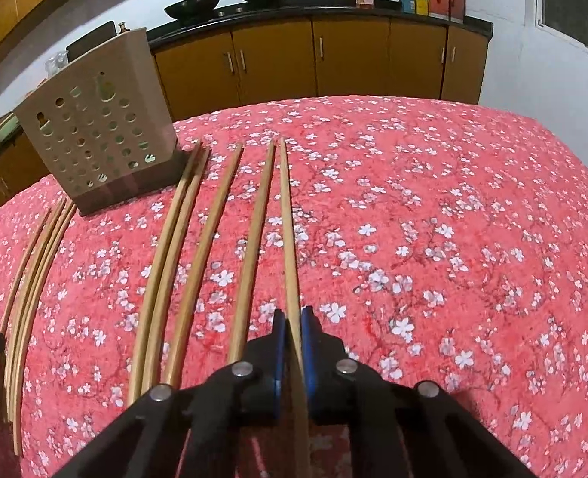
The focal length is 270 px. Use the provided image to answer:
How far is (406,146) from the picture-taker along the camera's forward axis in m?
0.229

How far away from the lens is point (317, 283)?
0.141 m

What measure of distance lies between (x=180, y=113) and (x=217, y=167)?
121.5cm

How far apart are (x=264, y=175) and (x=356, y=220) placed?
3.34 inches

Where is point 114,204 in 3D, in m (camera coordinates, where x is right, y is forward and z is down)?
(-0.175, 0.213, -0.036)

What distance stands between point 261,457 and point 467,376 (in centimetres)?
10.4

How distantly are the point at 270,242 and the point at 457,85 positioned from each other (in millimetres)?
1787

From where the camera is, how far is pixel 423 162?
21.0 centimetres

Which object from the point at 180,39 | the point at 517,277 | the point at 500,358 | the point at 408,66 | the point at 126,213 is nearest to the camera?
the point at 500,358

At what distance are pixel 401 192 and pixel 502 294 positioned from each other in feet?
0.339

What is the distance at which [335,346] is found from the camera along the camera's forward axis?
3.30 inches

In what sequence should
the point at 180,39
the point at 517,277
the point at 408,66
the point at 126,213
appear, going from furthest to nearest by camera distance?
the point at 408,66 > the point at 180,39 > the point at 126,213 > the point at 517,277

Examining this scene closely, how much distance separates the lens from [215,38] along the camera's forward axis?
917mm

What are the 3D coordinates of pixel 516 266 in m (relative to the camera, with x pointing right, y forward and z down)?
(0.151, 0.132, 0.016)

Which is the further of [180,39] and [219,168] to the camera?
[180,39]

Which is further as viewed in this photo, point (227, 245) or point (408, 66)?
point (408, 66)

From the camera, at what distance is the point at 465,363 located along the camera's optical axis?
3.95 inches

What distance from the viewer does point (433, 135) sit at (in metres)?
0.245

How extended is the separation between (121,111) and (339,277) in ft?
0.653

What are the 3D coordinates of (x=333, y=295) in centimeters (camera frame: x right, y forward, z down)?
(2.1, 13.5, 2.9)

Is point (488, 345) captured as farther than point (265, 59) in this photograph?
No

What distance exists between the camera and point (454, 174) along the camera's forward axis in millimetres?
199

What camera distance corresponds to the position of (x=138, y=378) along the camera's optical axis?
0.350 ft
